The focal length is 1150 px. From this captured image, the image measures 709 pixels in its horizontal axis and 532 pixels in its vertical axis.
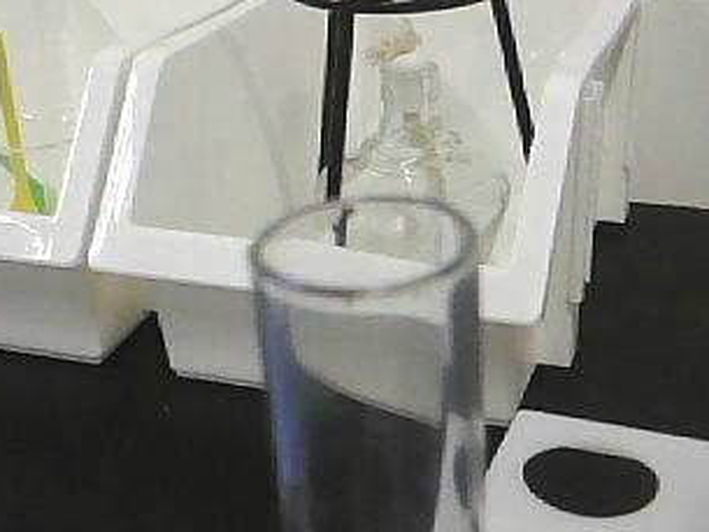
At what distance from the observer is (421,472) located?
10.5 cm

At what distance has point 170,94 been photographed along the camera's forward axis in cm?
40.9

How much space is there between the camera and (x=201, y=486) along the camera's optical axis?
1.184 feet

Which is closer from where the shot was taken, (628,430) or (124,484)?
(628,430)

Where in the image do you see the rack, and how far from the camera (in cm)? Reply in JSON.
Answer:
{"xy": [705, 470], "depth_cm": 19.9}

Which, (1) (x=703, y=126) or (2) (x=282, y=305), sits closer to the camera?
(2) (x=282, y=305)

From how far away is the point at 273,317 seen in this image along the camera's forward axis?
98mm

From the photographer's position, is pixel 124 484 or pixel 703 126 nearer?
pixel 124 484

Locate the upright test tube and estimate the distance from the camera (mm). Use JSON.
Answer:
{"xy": [375, 391], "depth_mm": 100}

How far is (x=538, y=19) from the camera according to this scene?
20.49 inches

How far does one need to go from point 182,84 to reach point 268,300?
13.01 inches

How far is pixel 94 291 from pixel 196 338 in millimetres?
42

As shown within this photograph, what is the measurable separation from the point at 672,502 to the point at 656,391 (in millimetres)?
215

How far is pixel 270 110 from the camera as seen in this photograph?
48.7 centimetres

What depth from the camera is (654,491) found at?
0.20 m

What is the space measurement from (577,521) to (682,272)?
12.58 inches

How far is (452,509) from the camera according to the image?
0.11m

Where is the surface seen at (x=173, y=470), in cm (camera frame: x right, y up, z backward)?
(-5.9, -6.7, -37.0)

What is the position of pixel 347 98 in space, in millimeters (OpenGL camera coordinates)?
(-3, 59, -408)
